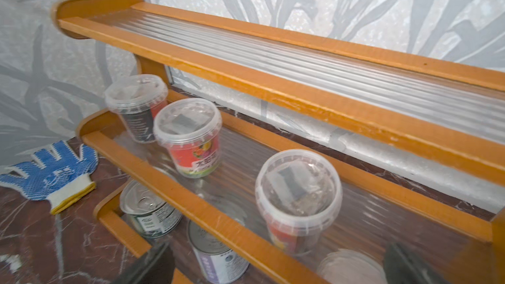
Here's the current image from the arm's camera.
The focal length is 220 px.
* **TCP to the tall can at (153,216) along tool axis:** 17 centimeters
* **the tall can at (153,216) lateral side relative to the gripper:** Left
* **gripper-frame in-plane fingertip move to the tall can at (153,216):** Left: 18 centimeters, down: 17 centimeters
